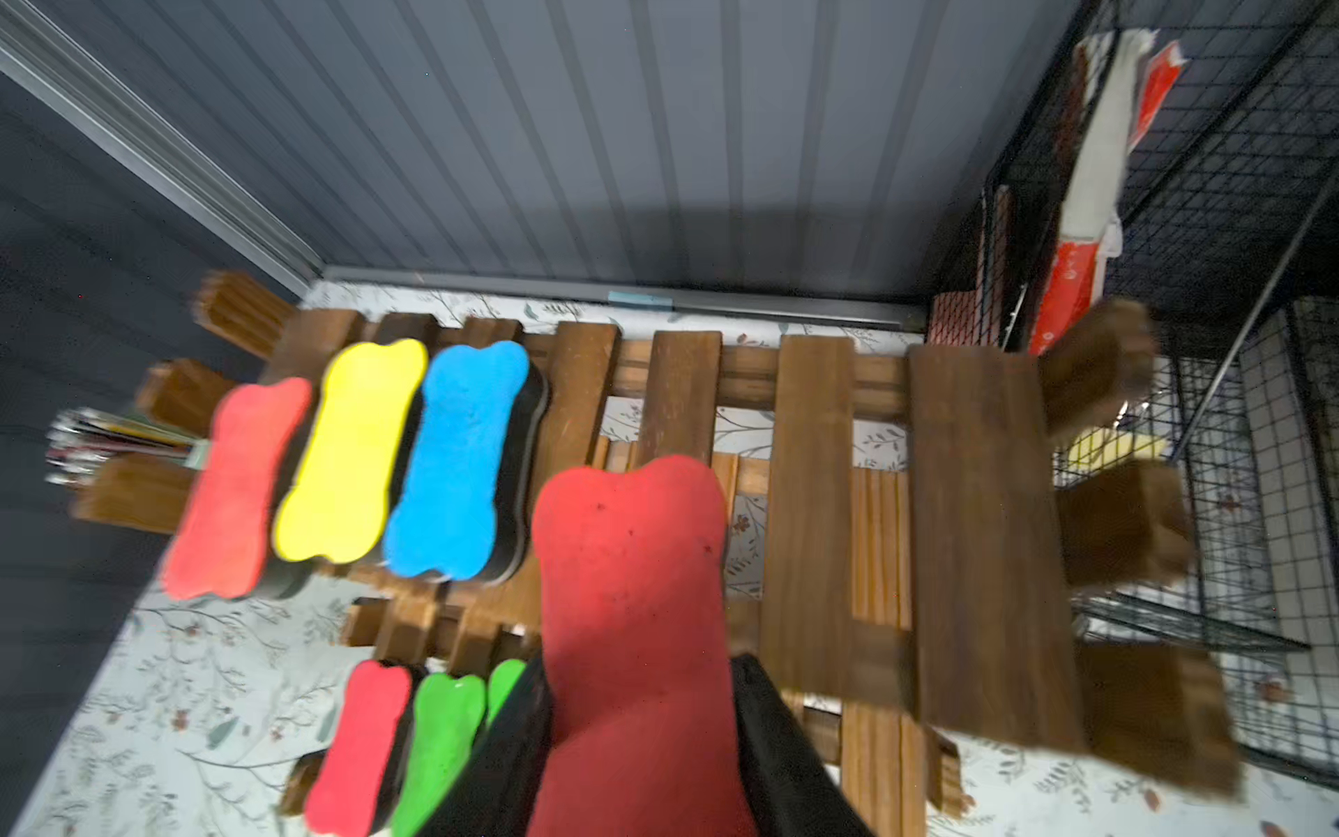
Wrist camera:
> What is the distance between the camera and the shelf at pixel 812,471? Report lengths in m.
About 0.141 m.
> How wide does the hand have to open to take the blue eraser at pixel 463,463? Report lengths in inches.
Maybe 1.4 in.
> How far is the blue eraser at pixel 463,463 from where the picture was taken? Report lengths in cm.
That's 14.0 cm.
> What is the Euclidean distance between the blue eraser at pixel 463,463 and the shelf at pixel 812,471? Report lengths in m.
Close to 0.104 m.
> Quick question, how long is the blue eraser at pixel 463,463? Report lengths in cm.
6.7 cm or so.
